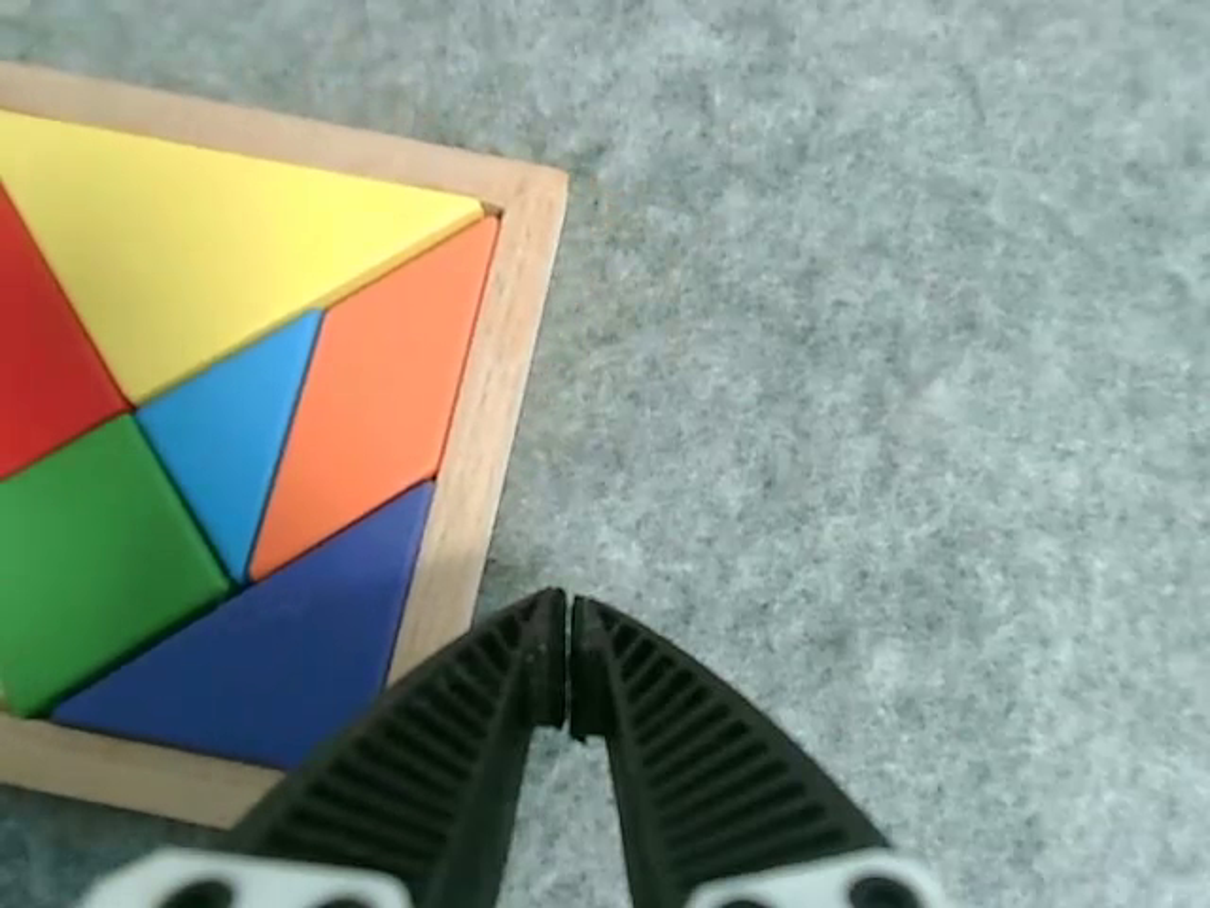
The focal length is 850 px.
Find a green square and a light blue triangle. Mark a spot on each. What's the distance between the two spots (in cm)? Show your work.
Green square: at (106, 562), depth: about 13.4 cm
Light blue triangle: at (216, 430), depth: about 14.1 cm
Offset across the image: about 2.5 cm
Depth offset = 14.1 - 13.4 = 0.7 cm
Straight-line distance = sqrt(offset across the image^2 + depth offset^2) = sqrt(2.5^2 + 0.7^2) = 2.6 cm
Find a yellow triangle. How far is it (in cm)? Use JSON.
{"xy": [182, 250], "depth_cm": 14.9}
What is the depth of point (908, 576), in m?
0.150
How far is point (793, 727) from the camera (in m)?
0.143
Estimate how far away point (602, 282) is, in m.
0.161
